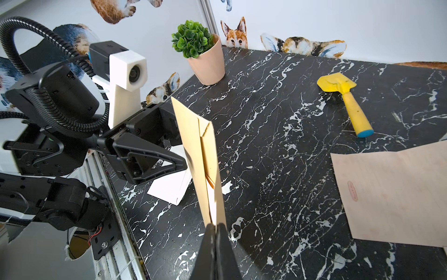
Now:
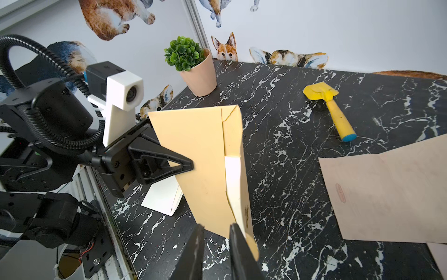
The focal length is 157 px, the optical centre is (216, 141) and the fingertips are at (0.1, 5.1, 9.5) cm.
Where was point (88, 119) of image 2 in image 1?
[94, 103]
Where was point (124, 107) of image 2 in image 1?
[128, 87]
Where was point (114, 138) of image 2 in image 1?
[119, 121]
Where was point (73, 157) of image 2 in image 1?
[83, 141]
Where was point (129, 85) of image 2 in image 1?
[132, 64]
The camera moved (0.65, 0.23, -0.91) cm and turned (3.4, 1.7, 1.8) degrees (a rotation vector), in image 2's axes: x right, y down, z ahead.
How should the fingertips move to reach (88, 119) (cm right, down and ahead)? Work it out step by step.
In image 1: (94, 103)
Lens distortion: small
With the camera's turn undone = (94, 103) rotated by (-3.4, -1.7, -1.8) degrees = (87, 116)
Disparity in y = 116 - 119 = -3 px, too small to triangulate
Depth ≈ 20.5 cm
Right of the camera ≈ -16.9 cm
Down from the camera ≈ -2.8 cm
Offset = (right, down, depth) - fingertips = (-16.9, -2.8, 20.5) - (0.1, 5.1, 9.5) = (-17.0, -7.9, 11.0) cm
If I closed now, would that point be between the fingertips? no
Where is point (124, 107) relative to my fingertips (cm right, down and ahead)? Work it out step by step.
In image 1: (128, 87)
Lens distortion: small
With the camera's turn undone = (128, 87) rotated by (-3.4, -1.7, -1.8) degrees = (122, 99)
Disparity in y = 99 - 107 = -8 px, too small to triangulate
Depth ≈ 16.3 cm
Right of the camera ≈ -9.6 cm
Down from the camera ≈ -3.3 cm
Offset = (right, down, depth) - fingertips = (-9.6, -3.3, 16.3) - (0.1, 5.1, 9.5) = (-9.7, -8.4, 6.8) cm
If I closed now, would that point be between the fingertips? no
